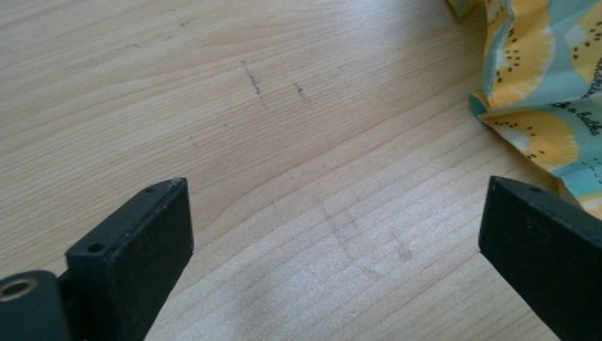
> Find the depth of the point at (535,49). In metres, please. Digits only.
0.140
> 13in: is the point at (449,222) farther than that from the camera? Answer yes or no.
No.
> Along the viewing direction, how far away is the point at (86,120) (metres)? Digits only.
0.188
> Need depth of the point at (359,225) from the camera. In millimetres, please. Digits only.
145
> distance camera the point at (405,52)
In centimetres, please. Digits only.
19.1
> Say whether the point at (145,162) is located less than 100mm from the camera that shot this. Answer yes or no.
No.
